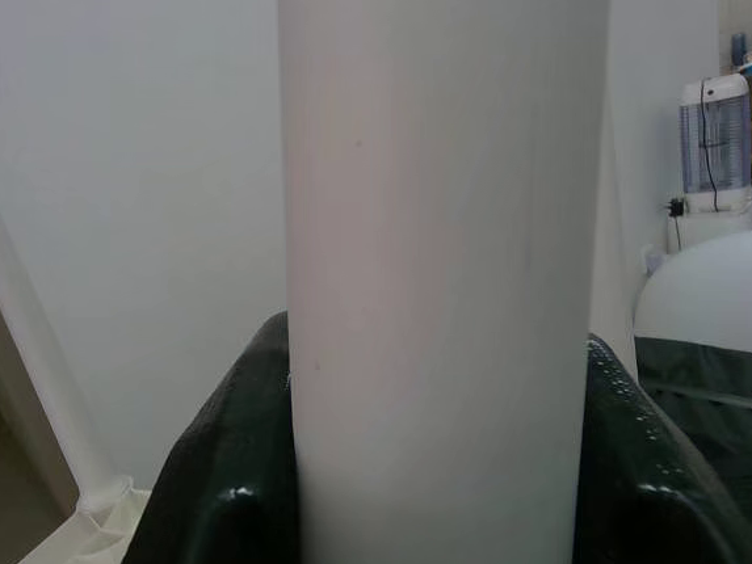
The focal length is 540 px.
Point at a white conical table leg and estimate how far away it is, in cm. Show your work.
Pixel: (462, 457)
Endpoints: (289, 285), (588, 285)
Size in pixels = 588 - 289 = 299 px
Actual size ≈ 3.3 cm
Depth = focal length · actual size / size in pixels = 540 · 3.3 / 299 = 6.0 cm
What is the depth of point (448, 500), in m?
0.056
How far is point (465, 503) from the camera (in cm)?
5.6
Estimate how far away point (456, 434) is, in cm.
5.5
